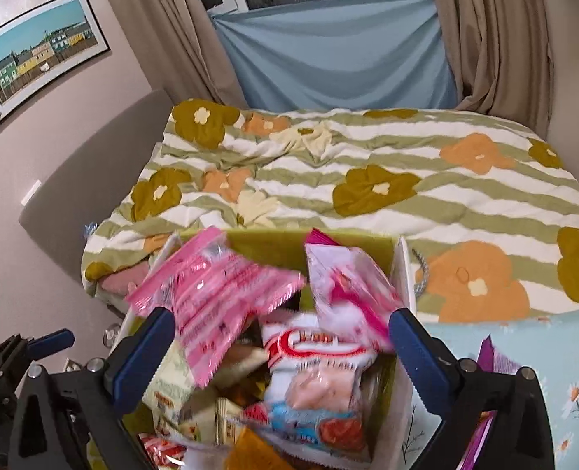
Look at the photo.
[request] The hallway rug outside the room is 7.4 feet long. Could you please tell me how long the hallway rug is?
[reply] 7.4 feet
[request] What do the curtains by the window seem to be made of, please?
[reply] Fabric
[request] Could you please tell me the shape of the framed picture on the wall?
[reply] The framed picture is rectangular.
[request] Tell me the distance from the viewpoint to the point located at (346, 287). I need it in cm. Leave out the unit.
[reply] 16.2
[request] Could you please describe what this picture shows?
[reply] A gripper is positioned over an open box of colorful packages in a bedroom, with a bed, curtains and a framed picture in the background.
